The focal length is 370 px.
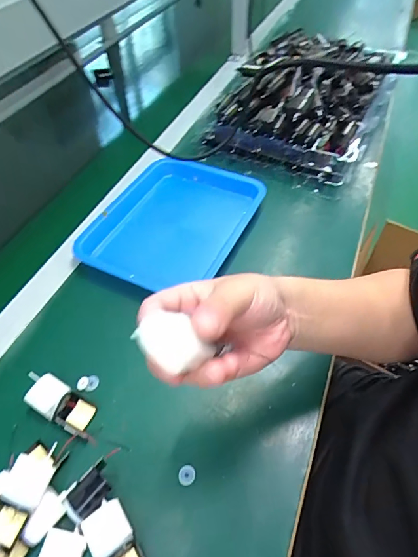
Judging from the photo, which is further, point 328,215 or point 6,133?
point 6,133

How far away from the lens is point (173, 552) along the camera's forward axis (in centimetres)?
34.5

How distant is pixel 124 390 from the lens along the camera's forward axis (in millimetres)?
453

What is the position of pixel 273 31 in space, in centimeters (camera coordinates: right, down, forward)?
(20.3, -77.7, 115.5)

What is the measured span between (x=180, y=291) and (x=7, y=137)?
1.011m

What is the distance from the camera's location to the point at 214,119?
0.734 metres

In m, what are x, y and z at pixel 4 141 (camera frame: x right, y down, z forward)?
(-0.579, -0.390, 1.044)

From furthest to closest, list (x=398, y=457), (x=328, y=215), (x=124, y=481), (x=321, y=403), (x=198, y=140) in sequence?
(x=198, y=140) > (x=328, y=215) > (x=321, y=403) > (x=124, y=481) > (x=398, y=457)

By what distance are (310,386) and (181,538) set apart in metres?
0.214

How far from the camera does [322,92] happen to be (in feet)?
2.343

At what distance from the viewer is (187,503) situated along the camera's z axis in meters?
0.371

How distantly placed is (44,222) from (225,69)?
606 millimetres

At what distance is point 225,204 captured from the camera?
0.662 metres

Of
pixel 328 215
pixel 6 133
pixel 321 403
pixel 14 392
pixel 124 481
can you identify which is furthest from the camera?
pixel 6 133

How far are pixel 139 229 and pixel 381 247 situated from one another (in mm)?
706

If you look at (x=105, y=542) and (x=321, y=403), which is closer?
(x=105, y=542)

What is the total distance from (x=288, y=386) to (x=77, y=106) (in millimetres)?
958

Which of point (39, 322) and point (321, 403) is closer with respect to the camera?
point (321, 403)

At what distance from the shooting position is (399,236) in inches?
39.25

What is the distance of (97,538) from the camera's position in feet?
1.113

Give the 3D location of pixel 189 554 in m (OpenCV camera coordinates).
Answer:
(-0.019, 0.258, 0.344)

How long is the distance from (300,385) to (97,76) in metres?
0.944

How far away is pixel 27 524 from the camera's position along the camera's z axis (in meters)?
0.343
